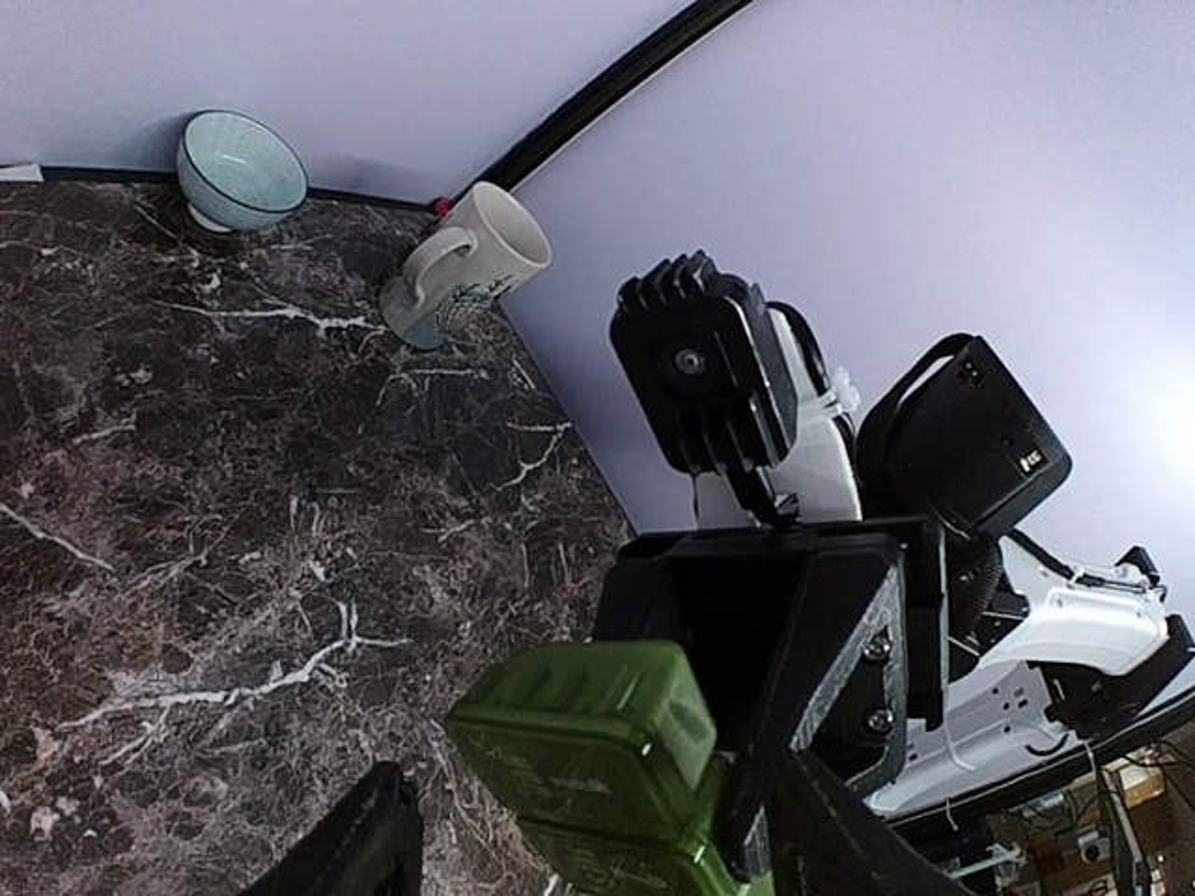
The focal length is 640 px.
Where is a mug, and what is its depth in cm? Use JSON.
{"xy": [488, 247], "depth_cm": 47.5}
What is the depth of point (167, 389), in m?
0.337
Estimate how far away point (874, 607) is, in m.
0.132
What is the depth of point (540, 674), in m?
0.104
